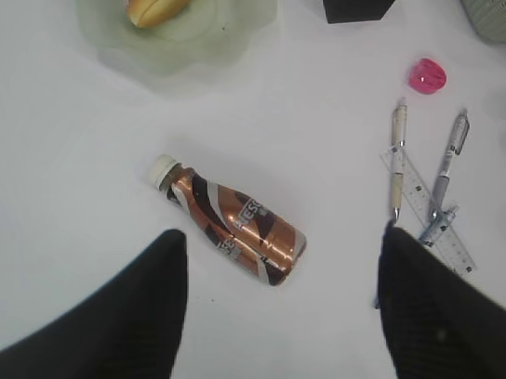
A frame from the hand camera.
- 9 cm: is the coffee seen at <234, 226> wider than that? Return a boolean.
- false
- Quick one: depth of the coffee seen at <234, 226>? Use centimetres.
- 41.7 cm
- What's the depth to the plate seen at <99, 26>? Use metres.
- 0.467 m
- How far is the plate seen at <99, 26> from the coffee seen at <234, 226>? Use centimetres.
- 24.5 cm
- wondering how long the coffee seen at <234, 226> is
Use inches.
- 6.4 in
